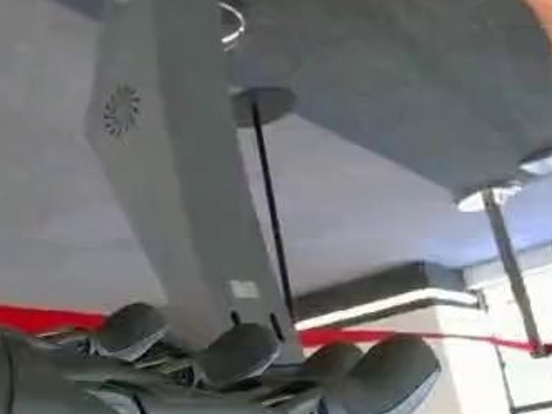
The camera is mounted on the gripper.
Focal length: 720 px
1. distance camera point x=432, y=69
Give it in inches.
98.6 in
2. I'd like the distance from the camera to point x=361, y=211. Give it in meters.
3.991 m
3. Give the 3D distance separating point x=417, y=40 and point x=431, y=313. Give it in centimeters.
331.4 cm
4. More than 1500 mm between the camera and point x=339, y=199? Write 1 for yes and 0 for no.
1
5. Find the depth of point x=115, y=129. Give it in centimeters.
125.5 cm
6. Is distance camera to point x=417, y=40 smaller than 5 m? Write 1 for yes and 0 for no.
1
